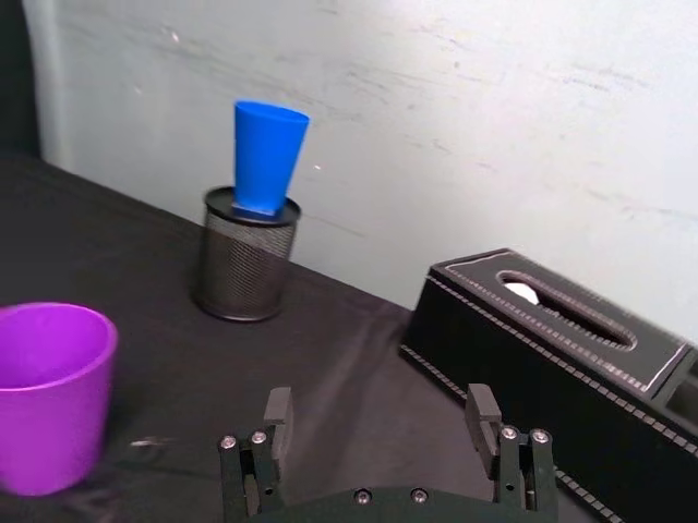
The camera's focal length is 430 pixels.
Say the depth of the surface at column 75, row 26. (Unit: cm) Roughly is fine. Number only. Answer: 85
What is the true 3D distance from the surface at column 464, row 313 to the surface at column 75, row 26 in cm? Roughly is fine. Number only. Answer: 96
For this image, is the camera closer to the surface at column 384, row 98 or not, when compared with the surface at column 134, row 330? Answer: No
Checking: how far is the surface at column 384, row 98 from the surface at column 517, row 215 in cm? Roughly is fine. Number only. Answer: 27
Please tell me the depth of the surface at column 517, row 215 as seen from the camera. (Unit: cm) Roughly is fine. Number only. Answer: 64
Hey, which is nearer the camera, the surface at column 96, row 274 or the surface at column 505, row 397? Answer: surface at column 505, row 397
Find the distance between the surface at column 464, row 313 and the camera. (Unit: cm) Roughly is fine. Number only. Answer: 34
